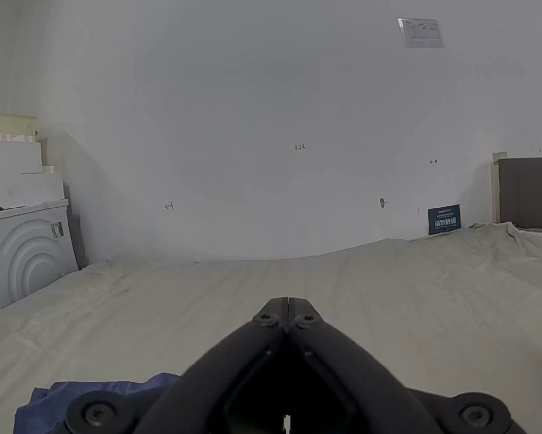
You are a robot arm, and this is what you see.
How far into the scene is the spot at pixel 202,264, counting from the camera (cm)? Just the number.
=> 116.7
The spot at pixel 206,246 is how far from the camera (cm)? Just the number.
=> 127.0
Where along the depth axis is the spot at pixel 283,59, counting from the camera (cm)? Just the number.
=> 108.4
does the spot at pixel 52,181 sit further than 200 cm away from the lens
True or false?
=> False.
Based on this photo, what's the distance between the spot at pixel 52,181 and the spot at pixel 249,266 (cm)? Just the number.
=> 113.6
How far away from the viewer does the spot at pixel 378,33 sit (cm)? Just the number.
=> 101.0
